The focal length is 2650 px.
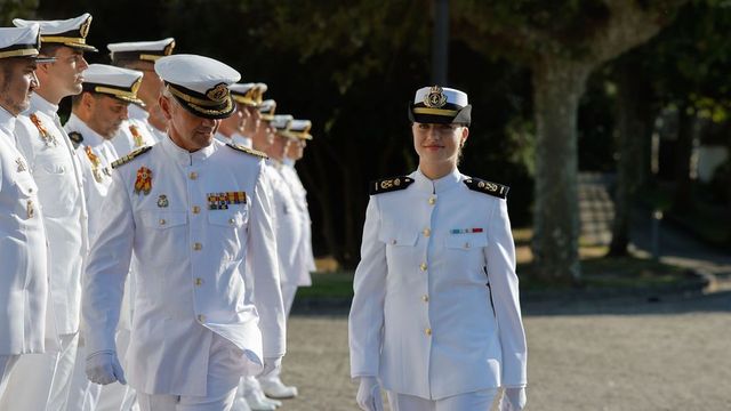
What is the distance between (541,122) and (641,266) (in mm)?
6583

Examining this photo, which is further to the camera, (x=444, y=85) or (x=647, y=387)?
(x=444, y=85)

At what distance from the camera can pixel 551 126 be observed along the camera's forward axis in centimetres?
3829

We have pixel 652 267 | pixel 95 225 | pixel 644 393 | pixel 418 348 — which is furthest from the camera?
pixel 652 267

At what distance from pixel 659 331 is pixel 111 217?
17.8 meters

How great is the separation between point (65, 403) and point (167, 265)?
2.48 meters

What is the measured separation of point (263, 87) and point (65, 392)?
6.98 m

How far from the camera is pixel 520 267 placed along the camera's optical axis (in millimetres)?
45596

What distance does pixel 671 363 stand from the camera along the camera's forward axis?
74.6ft

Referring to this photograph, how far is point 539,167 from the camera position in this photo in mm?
38882

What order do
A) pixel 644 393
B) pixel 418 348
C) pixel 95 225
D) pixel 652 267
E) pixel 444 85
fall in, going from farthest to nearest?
pixel 652 267, pixel 444 85, pixel 644 393, pixel 95 225, pixel 418 348

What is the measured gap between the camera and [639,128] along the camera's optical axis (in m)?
50.7

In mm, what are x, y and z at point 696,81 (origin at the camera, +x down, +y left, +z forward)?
(-2217, -5917, 47338)

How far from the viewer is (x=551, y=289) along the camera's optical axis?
36016 mm

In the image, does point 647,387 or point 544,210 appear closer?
point 647,387

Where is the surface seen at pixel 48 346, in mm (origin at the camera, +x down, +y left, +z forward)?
(592, 1331, 11111)

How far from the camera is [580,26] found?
37056 millimetres

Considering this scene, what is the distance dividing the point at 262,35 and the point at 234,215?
34086 millimetres

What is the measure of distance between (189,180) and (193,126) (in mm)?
212

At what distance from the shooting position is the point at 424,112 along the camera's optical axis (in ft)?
33.0

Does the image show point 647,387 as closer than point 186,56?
No

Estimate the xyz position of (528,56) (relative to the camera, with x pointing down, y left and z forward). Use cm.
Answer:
(-218, -238, 3869)

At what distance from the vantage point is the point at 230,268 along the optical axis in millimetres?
10079
